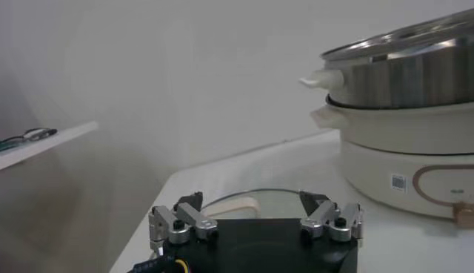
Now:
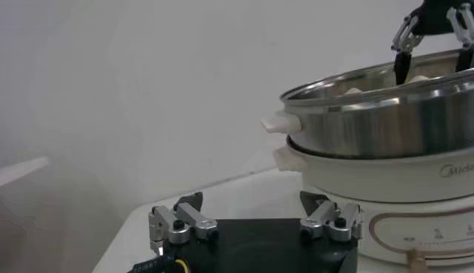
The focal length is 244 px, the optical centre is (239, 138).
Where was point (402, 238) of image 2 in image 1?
[449, 191]
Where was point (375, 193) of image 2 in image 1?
[421, 145]
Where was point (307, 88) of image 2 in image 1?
[349, 48]
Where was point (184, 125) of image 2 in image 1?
[219, 93]
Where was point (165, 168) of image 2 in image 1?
[202, 136]
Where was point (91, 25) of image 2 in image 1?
out of view
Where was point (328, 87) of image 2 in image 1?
[370, 47]
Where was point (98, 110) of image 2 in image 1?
[139, 80]
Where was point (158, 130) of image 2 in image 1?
[195, 99]
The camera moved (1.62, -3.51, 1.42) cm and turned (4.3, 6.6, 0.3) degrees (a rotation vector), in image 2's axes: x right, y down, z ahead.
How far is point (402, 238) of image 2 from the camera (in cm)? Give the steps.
Match in image 1: (449, 191)
Lens distortion: small
With the camera's turn undone = (449, 191) rotated by (-4.3, -6.6, -0.3) degrees = (408, 204)
Shift in y = 204 - 238 = -34 px
Pixels from centre = 204 - 138 = 66 px
Depth = (focal length · move down - pixels from centre · move ahead) / shift = (244 · (-3.51) - 66 · 1.42) / (-34) = (-856.44 - 93.72) / (-34) = -950.16 / (-34) = 27.9 cm
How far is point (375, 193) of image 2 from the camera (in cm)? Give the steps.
Match in image 1: (421, 145)
Lens distortion: small
With the camera's turn undone = (421, 145) rotated by (-4.3, -6.6, -0.3) degrees = (381, 161)
Shift in y = 161 - 193 = -32 px
Pixels from centre = 161 - 138 = 23 px
Depth = (focal length · move down - pixels from centre · move ahead) / shift = (244 · (-3.51) - 23 · 1.42) / (-32) = (-856.44 - 32.66) / (-32) = -889.1 / (-32) = 27.8 cm
